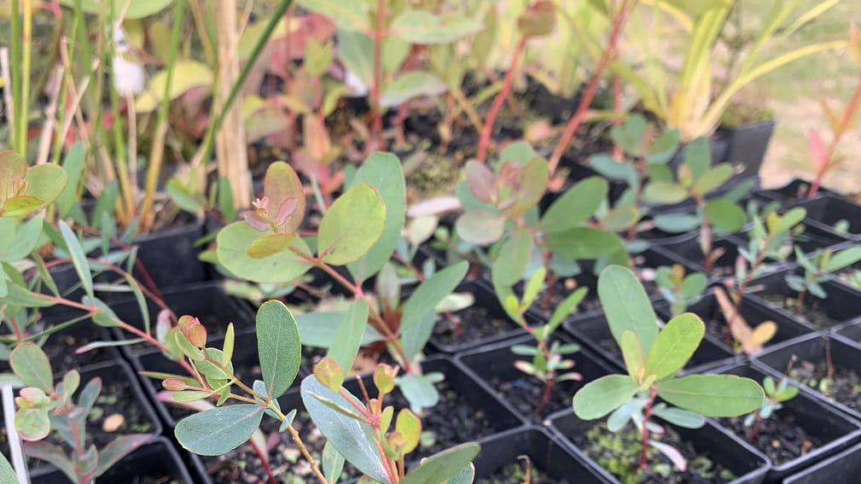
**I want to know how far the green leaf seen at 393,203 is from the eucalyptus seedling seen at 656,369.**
105mm

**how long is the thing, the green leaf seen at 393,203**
43mm

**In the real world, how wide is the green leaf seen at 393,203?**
20mm

